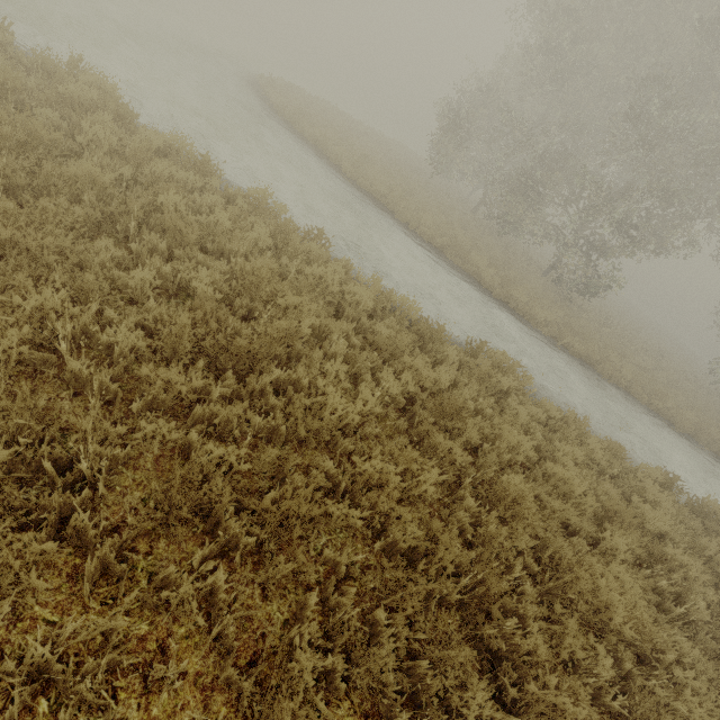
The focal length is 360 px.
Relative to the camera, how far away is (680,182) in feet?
52.5

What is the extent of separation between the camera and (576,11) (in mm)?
16016

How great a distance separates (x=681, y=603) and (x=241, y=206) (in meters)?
10.1

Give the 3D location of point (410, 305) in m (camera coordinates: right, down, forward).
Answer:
(1.02, -1.11, 7.33)

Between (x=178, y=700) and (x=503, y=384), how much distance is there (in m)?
6.58

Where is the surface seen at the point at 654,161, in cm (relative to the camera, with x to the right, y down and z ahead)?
(1180, -797, 1445)

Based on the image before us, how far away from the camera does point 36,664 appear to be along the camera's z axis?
1.96 metres

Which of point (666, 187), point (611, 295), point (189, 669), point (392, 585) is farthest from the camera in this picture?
point (611, 295)

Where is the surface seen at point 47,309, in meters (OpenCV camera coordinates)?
(-2.84, -0.45, 3.27)

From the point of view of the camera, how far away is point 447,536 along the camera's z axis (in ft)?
12.4

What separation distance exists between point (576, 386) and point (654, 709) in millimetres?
9379

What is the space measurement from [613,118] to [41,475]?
830 inches

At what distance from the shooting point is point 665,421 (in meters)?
14.3

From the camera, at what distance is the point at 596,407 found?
11195 millimetres

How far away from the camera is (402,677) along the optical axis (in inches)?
111

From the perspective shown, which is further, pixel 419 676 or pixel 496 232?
pixel 496 232

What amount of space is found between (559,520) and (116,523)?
17.2 ft

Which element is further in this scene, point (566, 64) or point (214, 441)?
point (566, 64)

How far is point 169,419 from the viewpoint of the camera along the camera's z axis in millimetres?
3463

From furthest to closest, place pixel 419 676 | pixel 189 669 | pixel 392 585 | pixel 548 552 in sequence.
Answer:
pixel 548 552, pixel 392 585, pixel 419 676, pixel 189 669

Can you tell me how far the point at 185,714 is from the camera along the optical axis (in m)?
2.25

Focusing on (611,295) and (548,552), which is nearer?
(548,552)
